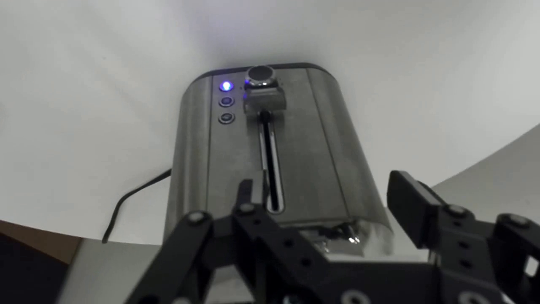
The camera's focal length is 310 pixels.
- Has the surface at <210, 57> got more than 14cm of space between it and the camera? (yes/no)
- yes
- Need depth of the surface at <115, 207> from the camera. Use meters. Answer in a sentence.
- The surface at <115, 207> sits 0.401m from the camera.
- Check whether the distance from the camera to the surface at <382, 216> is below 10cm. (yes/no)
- no
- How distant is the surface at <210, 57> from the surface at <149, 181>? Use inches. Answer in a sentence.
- The vector from the surface at <149, 181> to the surface at <210, 57> has a length of 7.2in.
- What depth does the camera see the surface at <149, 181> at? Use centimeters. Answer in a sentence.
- The distance between the lens and the surface at <149, 181> is 37.1cm.
